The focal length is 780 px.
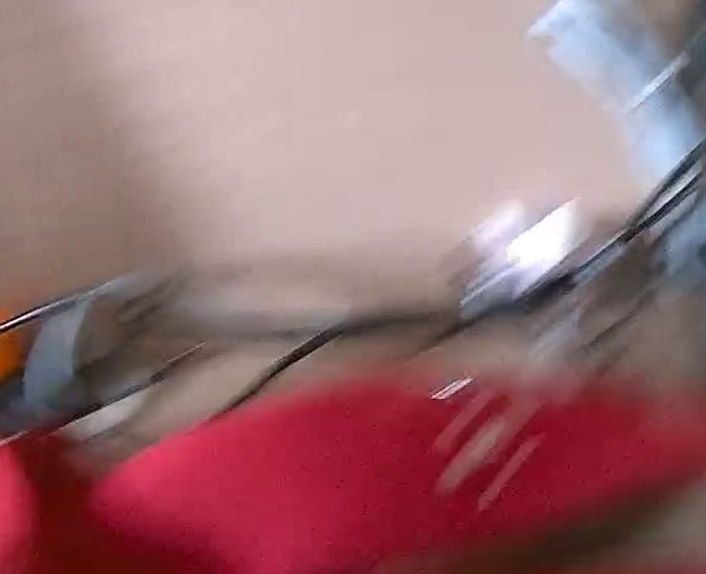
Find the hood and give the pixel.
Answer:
(448, 485)

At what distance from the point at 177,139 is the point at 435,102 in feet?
0.482

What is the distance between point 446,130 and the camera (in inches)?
17.22

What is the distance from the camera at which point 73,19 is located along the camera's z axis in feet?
1.344

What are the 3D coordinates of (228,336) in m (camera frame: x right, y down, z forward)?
(-0.079, 0.030, 0.495)

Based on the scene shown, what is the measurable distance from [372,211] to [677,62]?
7.60 inches

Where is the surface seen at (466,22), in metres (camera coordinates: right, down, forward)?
(0.059, -0.146, 0.409)

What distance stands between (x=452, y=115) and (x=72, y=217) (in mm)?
233

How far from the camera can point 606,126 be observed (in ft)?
1.399

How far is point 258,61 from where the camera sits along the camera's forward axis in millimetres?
423

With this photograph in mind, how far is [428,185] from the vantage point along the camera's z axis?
45.2cm

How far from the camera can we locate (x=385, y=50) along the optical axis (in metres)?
0.419

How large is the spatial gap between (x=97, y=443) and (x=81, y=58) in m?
0.225

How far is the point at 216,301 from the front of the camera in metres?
0.487

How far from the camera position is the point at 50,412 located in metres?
0.464
